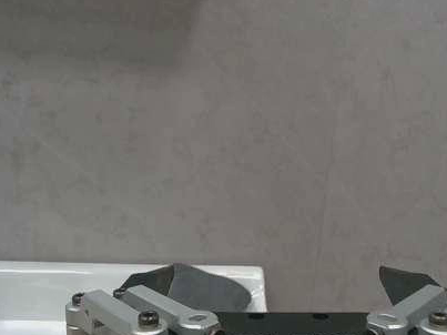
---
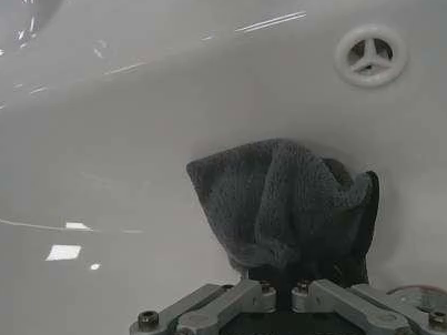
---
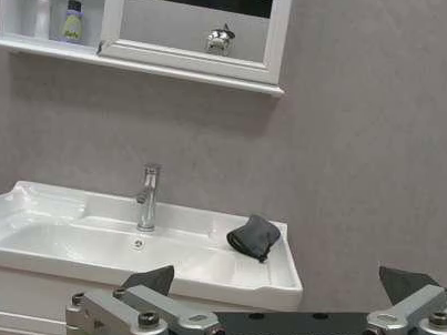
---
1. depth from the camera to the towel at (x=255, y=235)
Depth: 107.5 cm.
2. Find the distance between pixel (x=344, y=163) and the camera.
115.9 cm or so.
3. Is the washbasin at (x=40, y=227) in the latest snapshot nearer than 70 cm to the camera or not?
No.
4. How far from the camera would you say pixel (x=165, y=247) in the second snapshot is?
Approximately 26.6 cm.
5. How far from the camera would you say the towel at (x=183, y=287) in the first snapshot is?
Depth: 45.7 cm.
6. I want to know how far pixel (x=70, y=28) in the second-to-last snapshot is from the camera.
It's 24.8 cm away.
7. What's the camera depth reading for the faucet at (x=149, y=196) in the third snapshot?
114.4 cm, roughly.
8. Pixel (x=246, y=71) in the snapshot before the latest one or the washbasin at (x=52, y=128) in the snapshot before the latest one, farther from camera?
I think the washbasin at (x=52, y=128) in the snapshot before the latest one.
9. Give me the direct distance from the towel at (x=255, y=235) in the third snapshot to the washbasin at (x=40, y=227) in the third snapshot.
Around 55.2 cm.
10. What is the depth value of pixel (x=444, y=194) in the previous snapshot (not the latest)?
Roughly 20.3 cm.
